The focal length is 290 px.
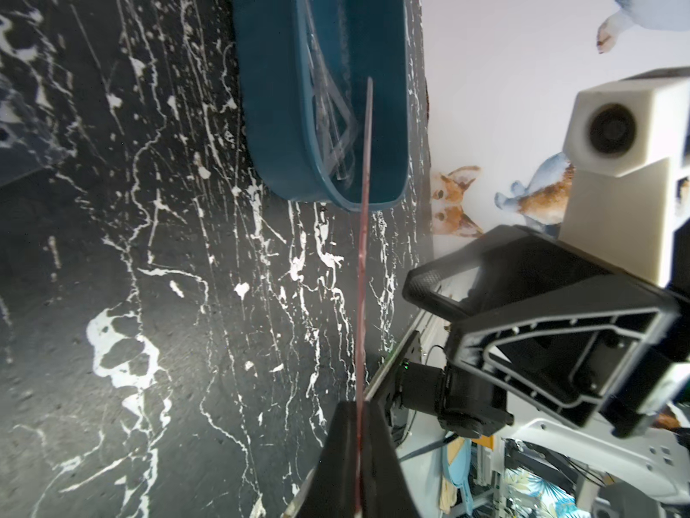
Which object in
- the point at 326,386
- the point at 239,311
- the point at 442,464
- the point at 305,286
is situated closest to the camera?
the point at 239,311

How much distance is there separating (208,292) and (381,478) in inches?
5.93

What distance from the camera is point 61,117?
122 mm

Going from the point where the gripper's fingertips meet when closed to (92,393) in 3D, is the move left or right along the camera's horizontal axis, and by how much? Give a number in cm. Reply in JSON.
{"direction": "left", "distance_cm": 11.6}

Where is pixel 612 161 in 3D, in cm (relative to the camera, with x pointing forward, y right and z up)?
(13.5, 13.3, 4.5)

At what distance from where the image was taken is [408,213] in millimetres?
485

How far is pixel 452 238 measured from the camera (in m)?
0.654

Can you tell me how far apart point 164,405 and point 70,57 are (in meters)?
0.157

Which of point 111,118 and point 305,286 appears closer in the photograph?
point 111,118

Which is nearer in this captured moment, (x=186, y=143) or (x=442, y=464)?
(x=186, y=143)

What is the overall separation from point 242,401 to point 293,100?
7.21 inches

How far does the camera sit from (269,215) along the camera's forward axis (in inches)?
8.64

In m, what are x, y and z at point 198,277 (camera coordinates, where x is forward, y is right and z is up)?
(0.175, -0.085, -0.010)

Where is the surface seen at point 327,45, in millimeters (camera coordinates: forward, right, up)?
(266, -16, 185)

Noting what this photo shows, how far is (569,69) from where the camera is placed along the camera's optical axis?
0.473 metres

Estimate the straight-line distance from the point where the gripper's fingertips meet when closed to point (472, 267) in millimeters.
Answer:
119

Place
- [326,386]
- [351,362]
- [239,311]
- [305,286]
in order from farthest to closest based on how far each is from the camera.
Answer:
1. [351,362]
2. [326,386]
3. [305,286]
4. [239,311]

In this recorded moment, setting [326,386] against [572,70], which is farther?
[572,70]

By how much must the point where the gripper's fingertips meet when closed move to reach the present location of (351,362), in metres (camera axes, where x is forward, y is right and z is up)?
(0.238, 0.003, -0.062)

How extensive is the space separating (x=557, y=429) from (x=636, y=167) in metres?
0.356

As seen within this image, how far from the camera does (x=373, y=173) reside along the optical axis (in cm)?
29.3

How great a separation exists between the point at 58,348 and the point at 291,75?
15.7 centimetres

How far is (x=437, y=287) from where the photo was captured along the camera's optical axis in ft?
0.602

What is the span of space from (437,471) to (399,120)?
2.400 feet

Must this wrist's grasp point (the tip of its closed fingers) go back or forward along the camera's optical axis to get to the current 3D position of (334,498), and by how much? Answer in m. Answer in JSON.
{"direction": "back", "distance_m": 0.038}

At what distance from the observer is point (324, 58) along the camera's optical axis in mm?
263

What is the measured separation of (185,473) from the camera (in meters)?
0.172
